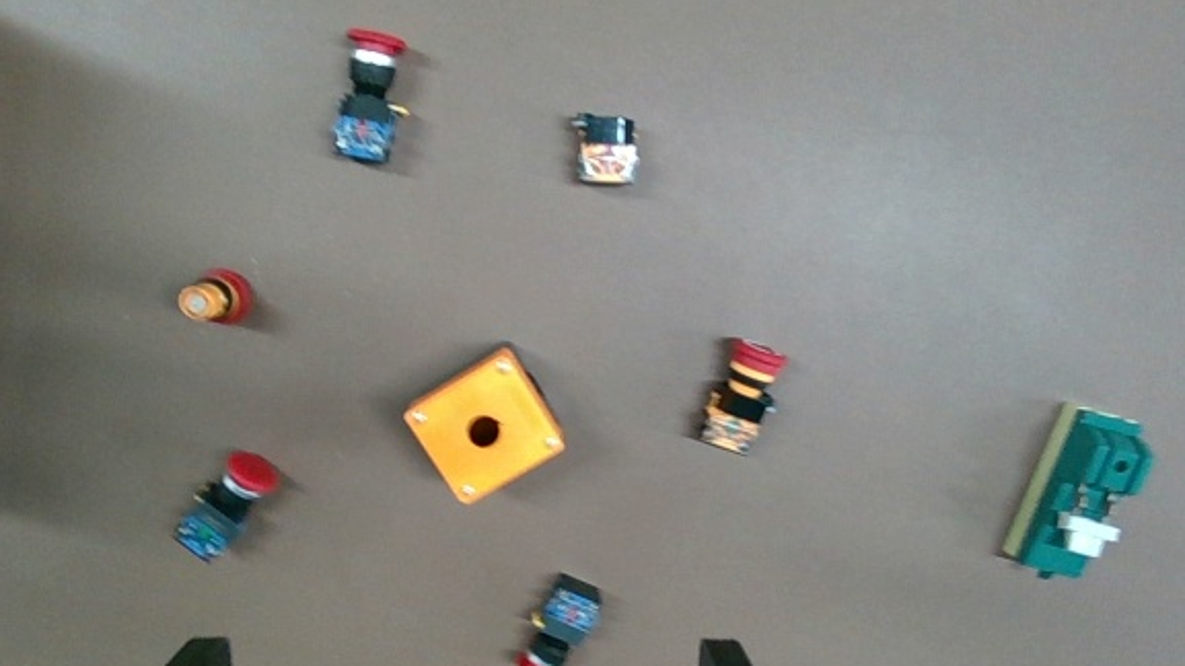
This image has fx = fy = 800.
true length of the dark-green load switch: 12.2 cm
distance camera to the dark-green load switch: 53.6 cm
